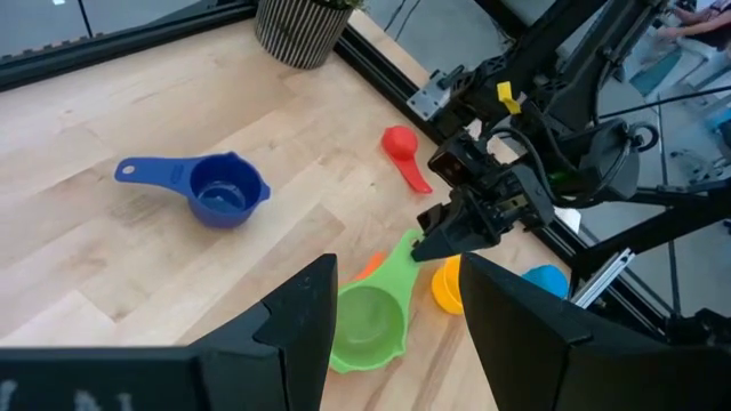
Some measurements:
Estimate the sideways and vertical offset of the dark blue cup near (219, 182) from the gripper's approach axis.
To line the gripper up with the dark blue cup near (219, 182) in its own frame, it should move 18.1cm left and 5.9cm down.

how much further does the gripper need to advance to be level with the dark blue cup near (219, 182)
The forward offset of the dark blue cup near (219, 182) from the gripper's fingertips along the approach axis is 30.9cm.

